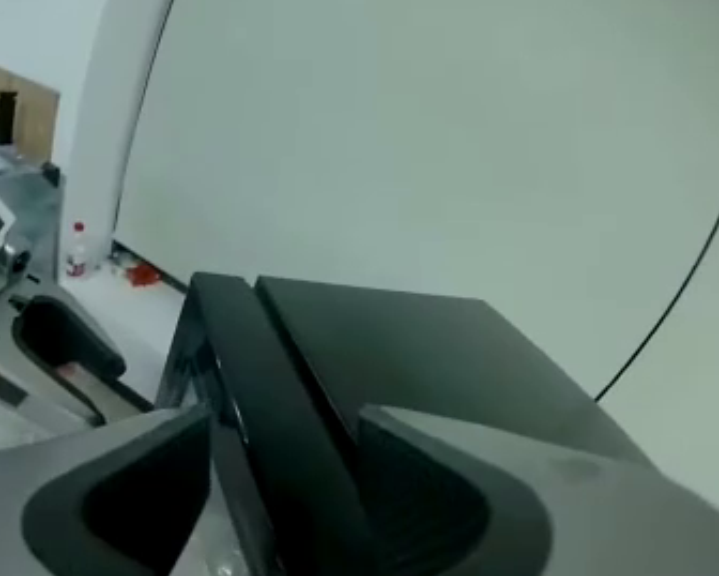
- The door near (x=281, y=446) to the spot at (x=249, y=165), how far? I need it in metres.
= 0.868
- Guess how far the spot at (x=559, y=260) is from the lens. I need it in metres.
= 0.856
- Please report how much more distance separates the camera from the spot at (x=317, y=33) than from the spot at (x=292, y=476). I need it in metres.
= 0.571
